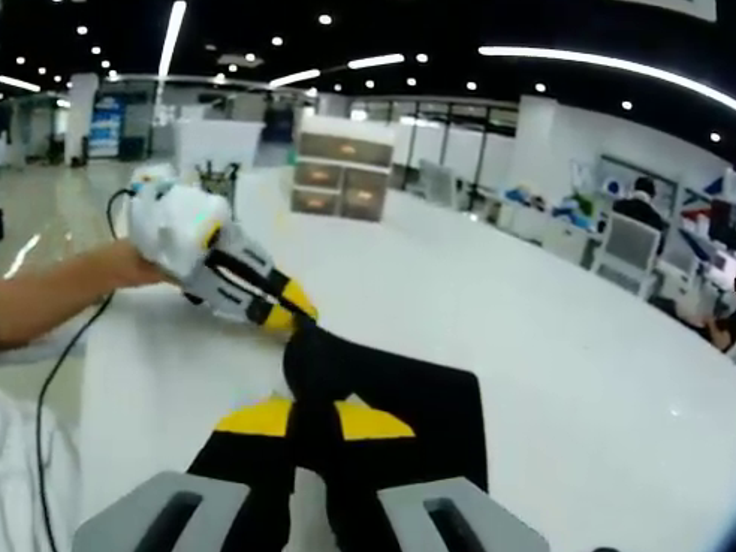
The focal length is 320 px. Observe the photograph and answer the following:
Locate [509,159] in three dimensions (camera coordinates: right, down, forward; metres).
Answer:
(2.665, -2.060, 5.139)

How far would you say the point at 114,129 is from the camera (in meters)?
4.719

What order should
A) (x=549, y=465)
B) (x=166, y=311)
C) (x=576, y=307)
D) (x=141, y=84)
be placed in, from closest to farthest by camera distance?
(x=549, y=465)
(x=166, y=311)
(x=576, y=307)
(x=141, y=84)

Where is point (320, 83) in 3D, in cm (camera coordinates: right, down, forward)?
(-83.4, -387.2, 547.3)

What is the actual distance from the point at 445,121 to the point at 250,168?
5.658 meters

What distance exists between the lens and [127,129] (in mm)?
4917

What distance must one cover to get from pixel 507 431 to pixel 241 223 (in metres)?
0.597

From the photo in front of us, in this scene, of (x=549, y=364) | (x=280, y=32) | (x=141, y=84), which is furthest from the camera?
(x=141, y=84)

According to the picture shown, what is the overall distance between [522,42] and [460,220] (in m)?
3.740

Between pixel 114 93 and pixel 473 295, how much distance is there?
785.9 centimetres

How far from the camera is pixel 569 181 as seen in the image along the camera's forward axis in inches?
163.67

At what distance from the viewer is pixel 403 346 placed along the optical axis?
339 millimetres

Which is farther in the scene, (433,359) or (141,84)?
(141,84)

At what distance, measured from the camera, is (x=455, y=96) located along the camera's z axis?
5445 millimetres

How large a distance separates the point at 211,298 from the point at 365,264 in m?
0.311

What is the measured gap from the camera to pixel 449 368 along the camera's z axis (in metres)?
0.313

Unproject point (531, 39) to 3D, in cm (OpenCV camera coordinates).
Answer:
(220.8, -283.4, 274.0)

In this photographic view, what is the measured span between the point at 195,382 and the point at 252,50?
633.2 cm

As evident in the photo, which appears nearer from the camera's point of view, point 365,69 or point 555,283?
point 555,283

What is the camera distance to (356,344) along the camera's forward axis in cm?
31.3

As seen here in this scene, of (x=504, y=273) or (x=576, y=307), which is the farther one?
(x=504, y=273)

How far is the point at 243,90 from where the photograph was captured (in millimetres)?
5550

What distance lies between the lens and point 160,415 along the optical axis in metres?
0.181
